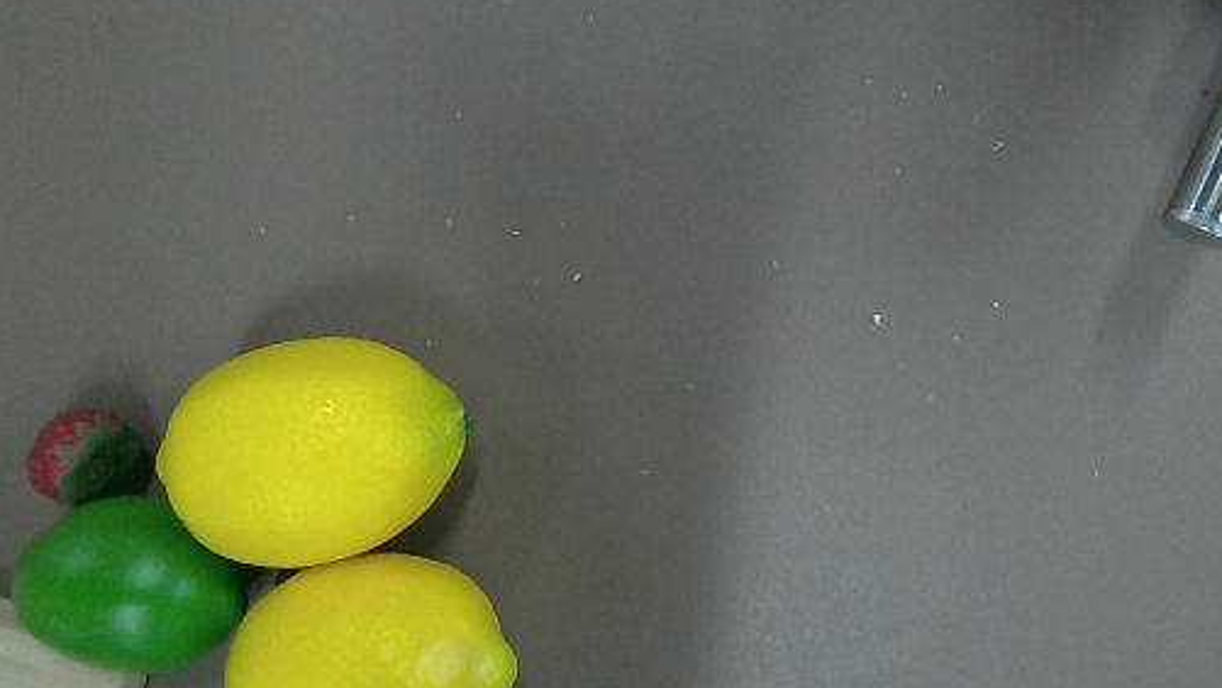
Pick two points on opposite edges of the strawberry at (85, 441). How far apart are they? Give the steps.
Actual size ≈ 2.8 cm
Opposite edges: (79, 411), (96, 497)
Size in pixels = √((96 - 79)² + (497 - 411)²) = 88 px
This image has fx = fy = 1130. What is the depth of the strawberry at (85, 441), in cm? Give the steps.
Distance = focal length × actual size / size in pixels = 1130 × 2.8 / 88 = 36.0 cm
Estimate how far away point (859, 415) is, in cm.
35.9
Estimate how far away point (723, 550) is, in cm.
36.4
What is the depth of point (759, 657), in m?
0.36
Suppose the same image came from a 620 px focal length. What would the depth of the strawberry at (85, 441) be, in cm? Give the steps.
Distance = focal length × actual size / size in pixels = 620 × 2.8 / 88 = 19.7 cm
